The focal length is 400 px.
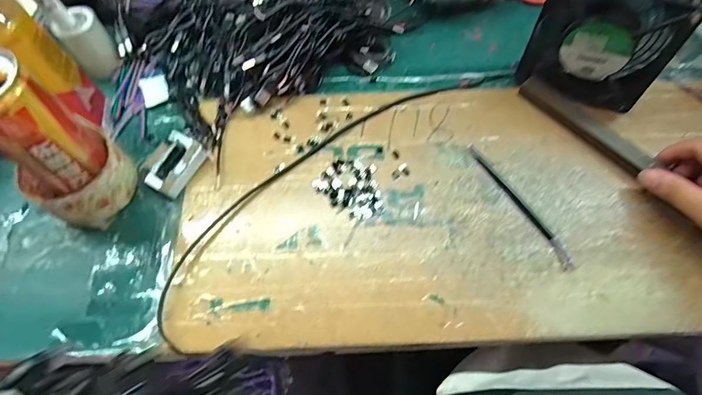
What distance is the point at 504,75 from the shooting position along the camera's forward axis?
44.4 cm

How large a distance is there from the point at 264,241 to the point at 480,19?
0.382 m

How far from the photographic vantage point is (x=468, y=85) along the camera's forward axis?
0.444m

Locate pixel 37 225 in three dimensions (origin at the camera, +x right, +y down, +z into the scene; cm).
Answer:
(-29.7, 2.6, 37.6)

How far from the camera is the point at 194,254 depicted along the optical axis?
357 millimetres

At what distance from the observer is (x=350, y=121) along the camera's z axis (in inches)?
16.74

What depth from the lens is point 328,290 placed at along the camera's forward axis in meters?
0.342

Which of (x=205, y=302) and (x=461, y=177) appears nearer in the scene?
(x=205, y=302)

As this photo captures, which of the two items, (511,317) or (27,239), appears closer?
(511,317)

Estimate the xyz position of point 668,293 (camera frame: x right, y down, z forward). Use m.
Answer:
(0.272, 0.082, 0.341)

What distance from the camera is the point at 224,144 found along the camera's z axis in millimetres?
408

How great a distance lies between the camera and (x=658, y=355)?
16.81 inches

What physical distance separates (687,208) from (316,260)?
0.328 meters

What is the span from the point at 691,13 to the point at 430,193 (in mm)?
251

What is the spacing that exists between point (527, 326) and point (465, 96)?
9.49 inches

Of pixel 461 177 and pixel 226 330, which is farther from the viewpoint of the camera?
pixel 461 177

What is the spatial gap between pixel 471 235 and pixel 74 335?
350mm

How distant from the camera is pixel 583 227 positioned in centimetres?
36.4

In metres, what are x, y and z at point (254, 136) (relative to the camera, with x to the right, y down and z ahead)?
(-0.100, -0.063, 0.414)

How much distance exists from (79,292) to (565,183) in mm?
457

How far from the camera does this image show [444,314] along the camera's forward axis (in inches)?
13.16
